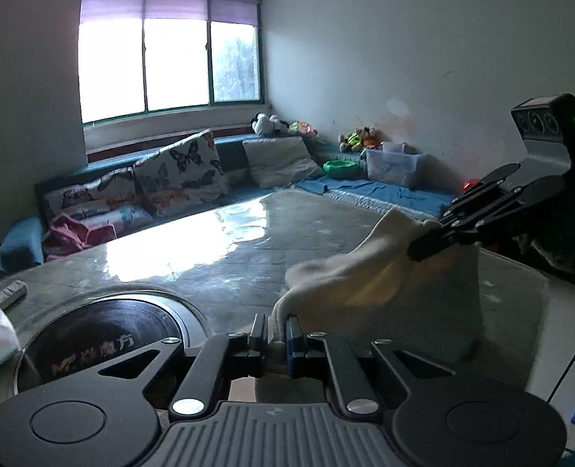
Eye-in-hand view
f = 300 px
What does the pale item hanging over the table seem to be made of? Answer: It seems to be made of soft fabric.
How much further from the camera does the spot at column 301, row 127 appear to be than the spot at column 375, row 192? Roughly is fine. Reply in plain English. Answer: Depth difference is 0.80 m.
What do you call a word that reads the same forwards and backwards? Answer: A palindrome
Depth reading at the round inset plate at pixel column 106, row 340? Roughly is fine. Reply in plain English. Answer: That's 0.29 m.
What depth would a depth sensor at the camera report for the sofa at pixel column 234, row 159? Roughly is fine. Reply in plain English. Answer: The camera is 2.25 m from the sofa at pixel column 234, row 159.
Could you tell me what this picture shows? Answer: Black robotic grippers are handling a cream-white cloth over a shiny table, with a cushioned sofa and a bright window in the background.
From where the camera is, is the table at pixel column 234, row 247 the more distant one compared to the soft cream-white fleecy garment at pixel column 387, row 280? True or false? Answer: true
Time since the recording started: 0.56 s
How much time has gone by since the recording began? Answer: 0.56 seconds have gone by since the recording began.
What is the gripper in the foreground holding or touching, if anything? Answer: A cream-white piece of cloth
